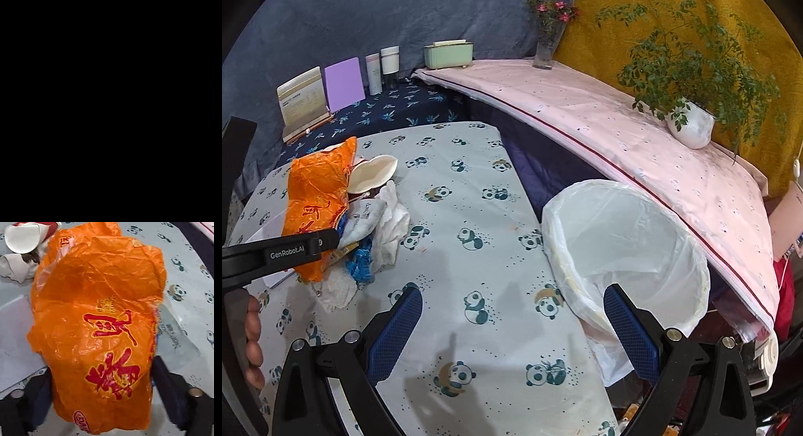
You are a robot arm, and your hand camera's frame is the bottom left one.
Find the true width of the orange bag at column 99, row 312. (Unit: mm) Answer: That'd be about 83 millimeters.
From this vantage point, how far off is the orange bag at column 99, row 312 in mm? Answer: Depth: 109 millimeters.
